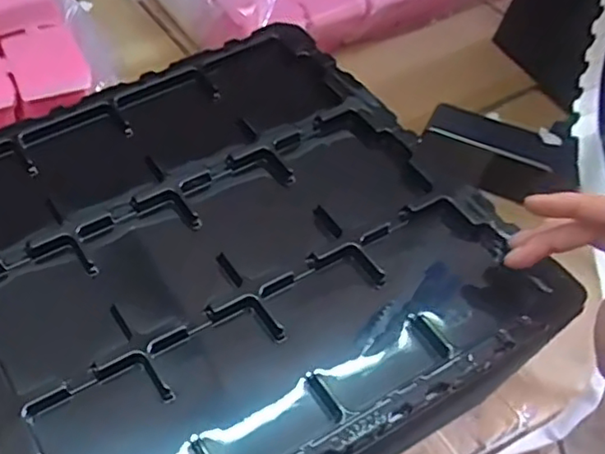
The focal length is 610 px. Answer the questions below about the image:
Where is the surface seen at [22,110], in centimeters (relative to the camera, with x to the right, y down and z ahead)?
(-28.4, -12.0, 59.1)

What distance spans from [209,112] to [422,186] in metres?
0.182

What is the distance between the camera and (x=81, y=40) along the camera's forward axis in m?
0.658

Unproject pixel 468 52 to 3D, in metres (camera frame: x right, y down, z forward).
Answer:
(0.186, -0.203, 0.817)

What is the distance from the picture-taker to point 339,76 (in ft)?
1.754

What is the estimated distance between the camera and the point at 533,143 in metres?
0.672

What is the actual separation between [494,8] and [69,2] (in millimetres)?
545

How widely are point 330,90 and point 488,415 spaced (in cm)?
30.4

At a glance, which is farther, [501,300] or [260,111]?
[260,111]

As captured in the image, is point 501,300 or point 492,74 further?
point 492,74

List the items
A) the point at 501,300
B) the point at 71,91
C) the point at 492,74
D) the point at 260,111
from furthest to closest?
the point at 492,74 → the point at 71,91 → the point at 260,111 → the point at 501,300

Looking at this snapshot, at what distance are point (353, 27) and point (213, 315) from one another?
0.515 m

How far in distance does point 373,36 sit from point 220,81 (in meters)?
0.357

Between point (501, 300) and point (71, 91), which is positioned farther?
point (71, 91)

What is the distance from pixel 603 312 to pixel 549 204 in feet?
0.231

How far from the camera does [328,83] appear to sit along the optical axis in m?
0.537

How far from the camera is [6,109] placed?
579 mm

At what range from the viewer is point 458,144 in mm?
682

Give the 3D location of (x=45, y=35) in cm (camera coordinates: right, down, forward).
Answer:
(-27.1, -20.2, 62.6)

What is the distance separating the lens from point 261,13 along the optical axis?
0.704 m

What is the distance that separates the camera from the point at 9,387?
0.328m

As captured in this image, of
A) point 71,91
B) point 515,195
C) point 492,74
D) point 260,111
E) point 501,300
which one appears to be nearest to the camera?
point 501,300

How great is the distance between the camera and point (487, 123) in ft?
2.230
